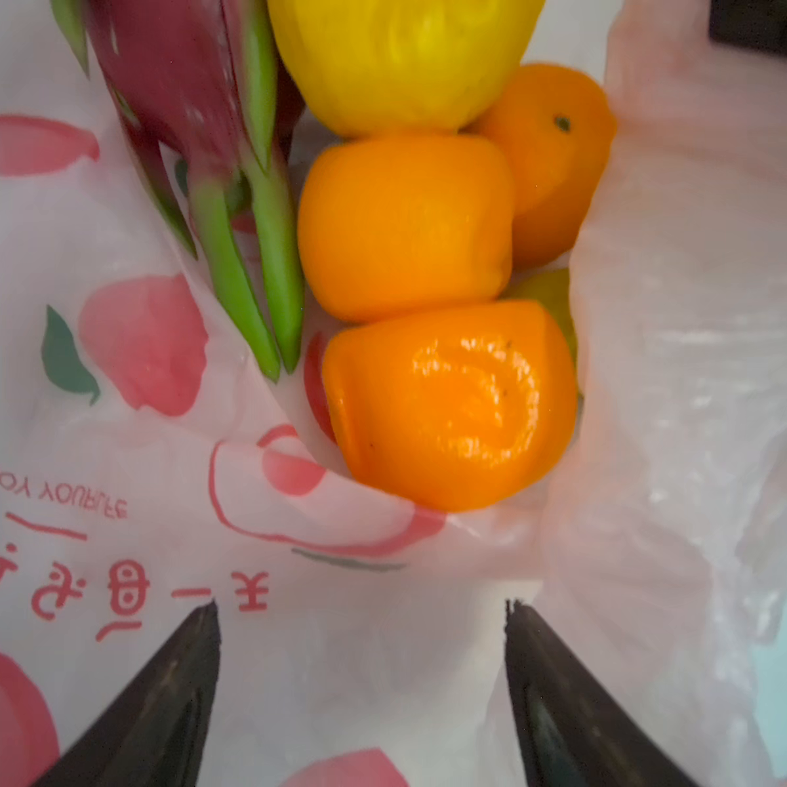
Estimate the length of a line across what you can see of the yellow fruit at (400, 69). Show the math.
Physical size ≈ 5.7 cm
Opposite edges: (288, 69), (515, 69)
Apparent size = 515 - 288 = 227 px
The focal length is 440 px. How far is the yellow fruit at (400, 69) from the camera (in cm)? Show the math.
Distance from the camera = focal length * physical size / apparent size = 440 * 5.7 / 227 = 11.0 cm
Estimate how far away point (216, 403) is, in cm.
15.1
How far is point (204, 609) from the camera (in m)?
0.090
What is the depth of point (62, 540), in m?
0.135
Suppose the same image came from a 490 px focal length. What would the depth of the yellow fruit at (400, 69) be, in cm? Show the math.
Distance from the camera = focal length * physical size / apparent size = 490 * 5.7 / 227 = 12.3 cm
